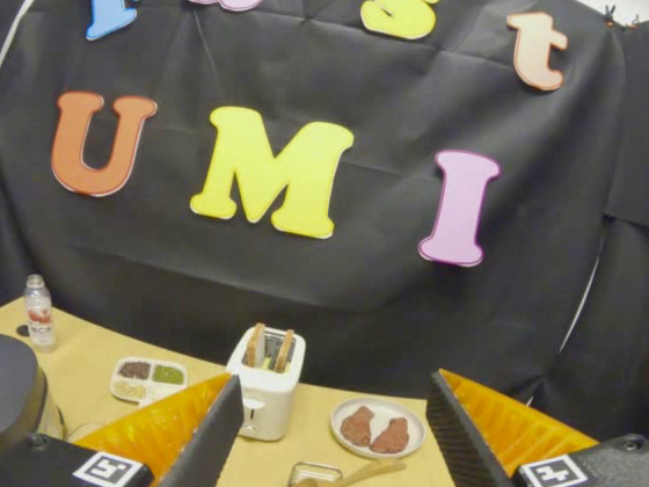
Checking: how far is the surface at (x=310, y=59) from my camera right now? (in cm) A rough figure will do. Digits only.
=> 83
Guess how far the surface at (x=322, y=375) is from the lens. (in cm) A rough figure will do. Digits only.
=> 94
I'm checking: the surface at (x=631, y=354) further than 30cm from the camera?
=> yes
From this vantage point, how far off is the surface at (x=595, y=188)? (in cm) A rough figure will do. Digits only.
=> 85
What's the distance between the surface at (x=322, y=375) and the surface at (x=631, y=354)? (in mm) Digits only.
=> 819
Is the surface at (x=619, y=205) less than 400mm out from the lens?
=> no
